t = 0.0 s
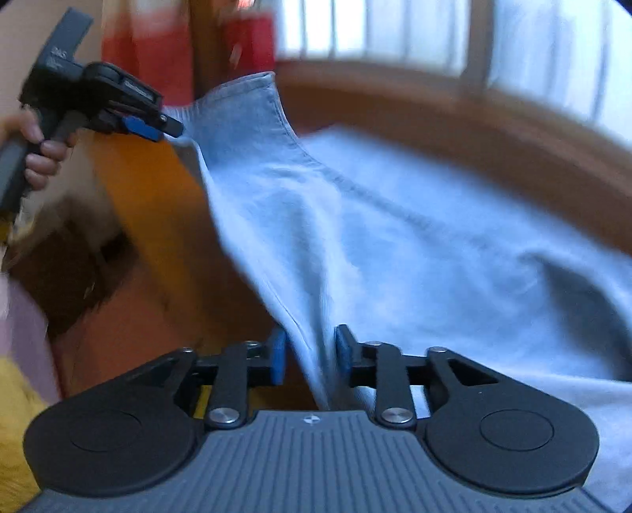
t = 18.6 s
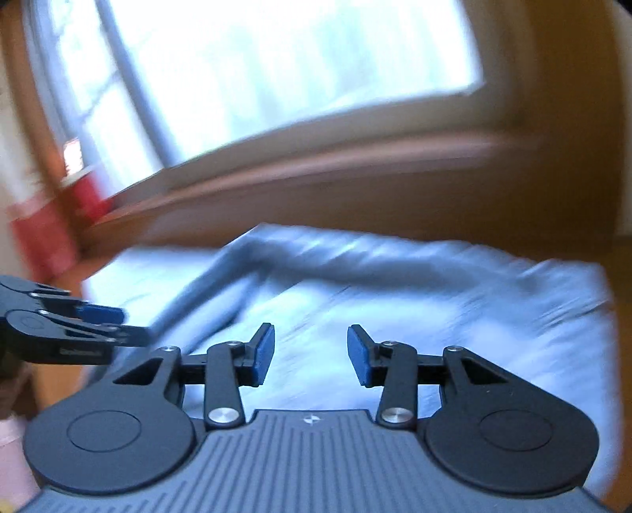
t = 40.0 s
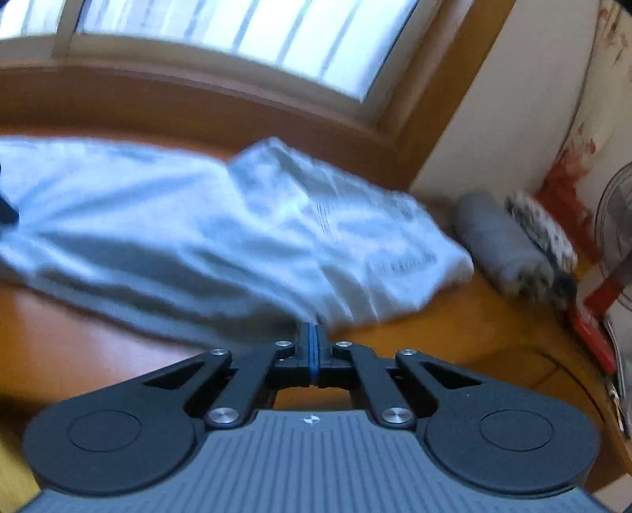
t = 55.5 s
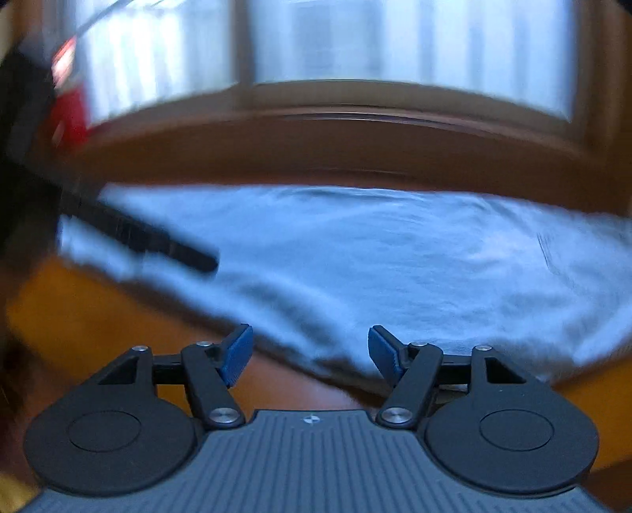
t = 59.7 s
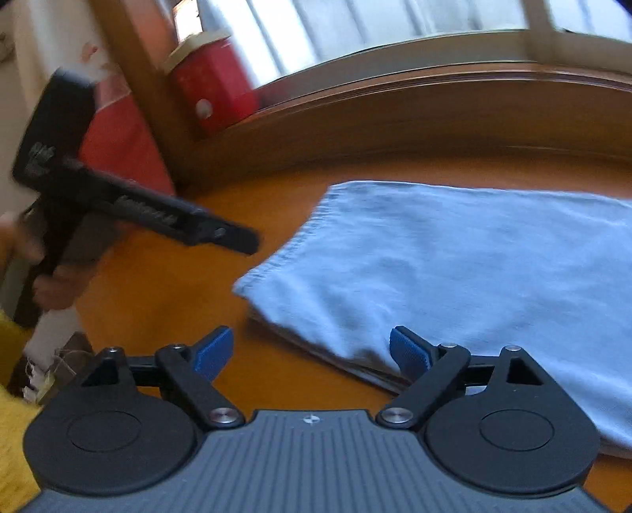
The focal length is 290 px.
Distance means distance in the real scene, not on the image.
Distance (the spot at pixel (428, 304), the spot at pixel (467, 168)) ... 19 cm.
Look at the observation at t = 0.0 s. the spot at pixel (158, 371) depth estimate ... 8 cm.
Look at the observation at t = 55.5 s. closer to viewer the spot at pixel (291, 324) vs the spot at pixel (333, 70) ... The spot at pixel (291, 324).
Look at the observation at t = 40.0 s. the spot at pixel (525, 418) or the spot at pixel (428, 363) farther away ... The spot at pixel (428, 363).
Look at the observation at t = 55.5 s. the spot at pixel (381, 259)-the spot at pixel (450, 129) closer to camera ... The spot at pixel (381, 259).
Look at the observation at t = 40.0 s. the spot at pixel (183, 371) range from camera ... 8 cm.
